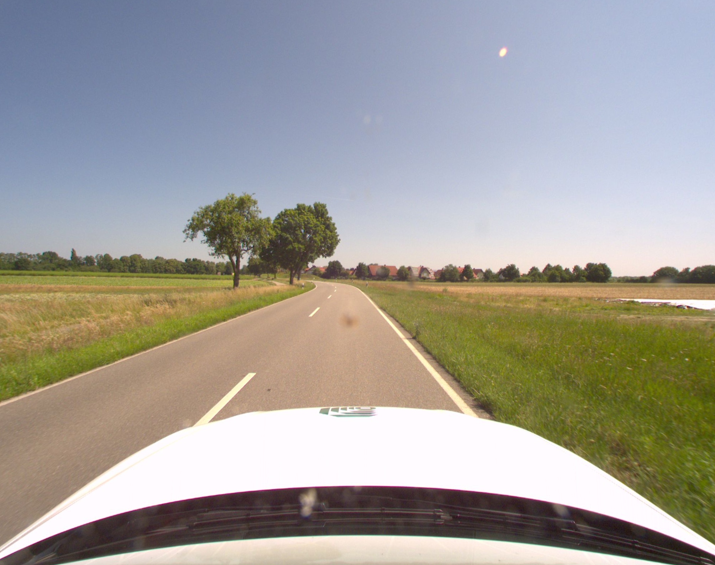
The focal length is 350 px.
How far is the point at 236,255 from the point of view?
26865 millimetres

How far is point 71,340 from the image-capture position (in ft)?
24.6

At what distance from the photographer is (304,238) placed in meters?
50.6

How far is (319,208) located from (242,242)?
2166cm

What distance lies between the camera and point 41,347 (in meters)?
6.87

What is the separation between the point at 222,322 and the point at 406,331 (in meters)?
6.81

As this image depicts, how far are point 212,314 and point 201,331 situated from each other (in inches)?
99.3

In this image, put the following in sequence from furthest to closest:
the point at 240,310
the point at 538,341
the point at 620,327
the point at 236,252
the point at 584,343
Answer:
the point at 236,252
the point at 240,310
the point at 620,327
the point at 584,343
the point at 538,341

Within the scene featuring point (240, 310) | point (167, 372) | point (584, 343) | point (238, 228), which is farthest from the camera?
point (238, 228)

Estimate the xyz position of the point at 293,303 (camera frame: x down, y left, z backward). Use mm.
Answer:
(1214, 3880, -20456)

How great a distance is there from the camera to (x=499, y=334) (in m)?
8.02

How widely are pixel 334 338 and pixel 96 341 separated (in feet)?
18.7

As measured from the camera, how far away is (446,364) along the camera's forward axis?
5.82m

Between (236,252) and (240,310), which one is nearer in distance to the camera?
(240,310)

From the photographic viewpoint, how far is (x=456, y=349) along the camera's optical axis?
6.20 m

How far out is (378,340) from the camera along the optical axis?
8.33 metres

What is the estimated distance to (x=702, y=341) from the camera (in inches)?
283

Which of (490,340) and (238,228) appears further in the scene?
(238,228)

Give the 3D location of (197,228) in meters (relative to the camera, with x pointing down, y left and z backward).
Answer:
(-3.84, 11.54, -24.29)

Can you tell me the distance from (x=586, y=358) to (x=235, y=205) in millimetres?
24704

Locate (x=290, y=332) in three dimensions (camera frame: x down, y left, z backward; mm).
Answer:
(1366, 1900, -9570)

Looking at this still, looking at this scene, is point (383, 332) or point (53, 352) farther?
point (383, 332)

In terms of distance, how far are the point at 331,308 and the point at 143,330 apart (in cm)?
935
